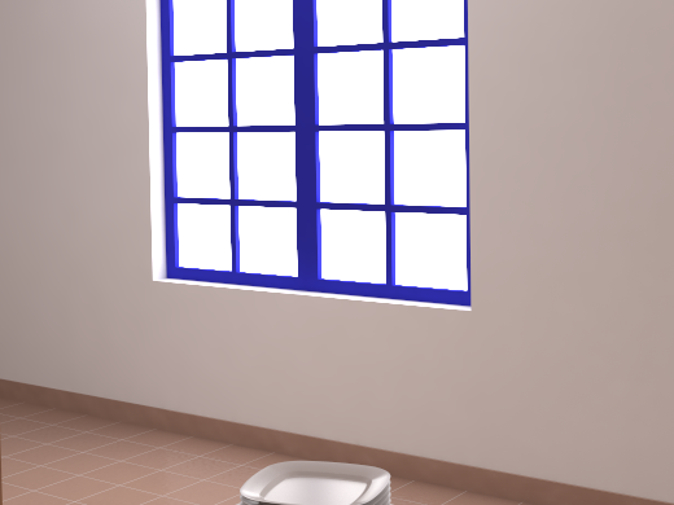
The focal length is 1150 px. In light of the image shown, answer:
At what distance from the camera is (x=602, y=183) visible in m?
4.13

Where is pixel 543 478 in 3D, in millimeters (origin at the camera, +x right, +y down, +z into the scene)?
(775, 845, 4392)

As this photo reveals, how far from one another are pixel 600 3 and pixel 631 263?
36.7 inches

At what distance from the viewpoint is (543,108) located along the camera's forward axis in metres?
4.22

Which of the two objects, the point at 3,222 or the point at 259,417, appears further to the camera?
the point at 3,222

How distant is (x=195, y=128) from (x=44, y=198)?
103 cm

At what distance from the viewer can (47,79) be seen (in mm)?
5782

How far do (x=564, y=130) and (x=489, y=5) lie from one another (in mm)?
561

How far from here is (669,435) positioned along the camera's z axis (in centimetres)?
409

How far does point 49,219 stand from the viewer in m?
5.87

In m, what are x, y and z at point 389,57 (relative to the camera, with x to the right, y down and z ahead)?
(0.22, -0.81, 4.70)

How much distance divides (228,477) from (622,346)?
67.1 inches

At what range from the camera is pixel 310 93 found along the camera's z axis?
16.2 feet

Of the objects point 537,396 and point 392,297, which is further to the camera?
point 392,297

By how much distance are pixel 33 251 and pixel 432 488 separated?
256cm

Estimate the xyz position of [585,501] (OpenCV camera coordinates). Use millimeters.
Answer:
(907, 909, 4289)

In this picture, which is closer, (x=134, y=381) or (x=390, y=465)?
(x=390, y=465)

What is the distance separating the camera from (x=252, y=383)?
5183mm

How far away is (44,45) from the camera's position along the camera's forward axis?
227 inches

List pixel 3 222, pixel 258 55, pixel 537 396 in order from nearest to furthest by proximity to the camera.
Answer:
pixel 537 396
pixel 258 55
pixel 3 222

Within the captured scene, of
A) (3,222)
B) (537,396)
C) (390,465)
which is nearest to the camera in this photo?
(537,396)

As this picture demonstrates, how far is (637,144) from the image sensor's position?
4035 mm

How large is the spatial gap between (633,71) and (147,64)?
2.38m
